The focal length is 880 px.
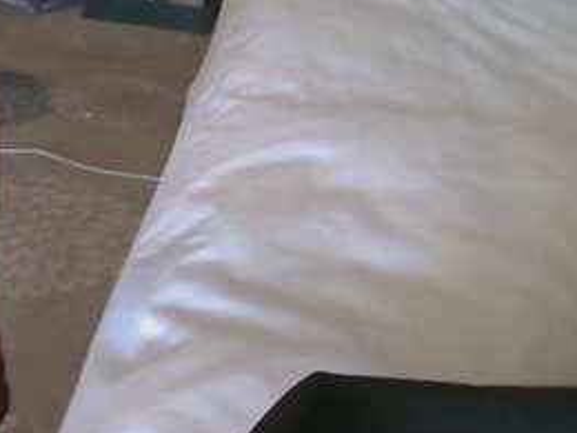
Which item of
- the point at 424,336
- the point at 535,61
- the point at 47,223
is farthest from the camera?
the point at 47,223

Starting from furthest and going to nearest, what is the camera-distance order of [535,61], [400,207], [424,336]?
[535,61]
[400,207]
[424,336]

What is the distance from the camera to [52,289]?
147.3 centimetres

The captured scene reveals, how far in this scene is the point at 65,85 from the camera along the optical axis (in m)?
2.23

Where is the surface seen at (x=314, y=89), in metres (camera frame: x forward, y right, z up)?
(0.708, 0.018, 0.098)

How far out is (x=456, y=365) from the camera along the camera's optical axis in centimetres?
43.6

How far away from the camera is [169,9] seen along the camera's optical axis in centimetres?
274.1

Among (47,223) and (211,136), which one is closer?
(211,136)

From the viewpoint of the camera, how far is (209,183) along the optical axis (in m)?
0.57

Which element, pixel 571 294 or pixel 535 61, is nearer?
pixel 571 294

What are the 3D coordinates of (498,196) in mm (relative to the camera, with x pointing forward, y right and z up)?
(585, 132, 11)

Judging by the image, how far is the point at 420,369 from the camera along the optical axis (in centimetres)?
42.4

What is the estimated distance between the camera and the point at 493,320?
0.48 meters

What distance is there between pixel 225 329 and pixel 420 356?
9.6 cm

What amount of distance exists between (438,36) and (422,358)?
0.53 m

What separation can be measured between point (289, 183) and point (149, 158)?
142.4 cm

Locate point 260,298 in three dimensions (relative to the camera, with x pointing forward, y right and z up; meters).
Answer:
(0.457, -0.015, -0.043)

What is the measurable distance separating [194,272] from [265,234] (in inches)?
2.23

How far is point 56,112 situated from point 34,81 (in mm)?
192

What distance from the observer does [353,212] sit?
546 mm

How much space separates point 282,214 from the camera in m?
0.54

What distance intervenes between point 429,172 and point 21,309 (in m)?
0.99
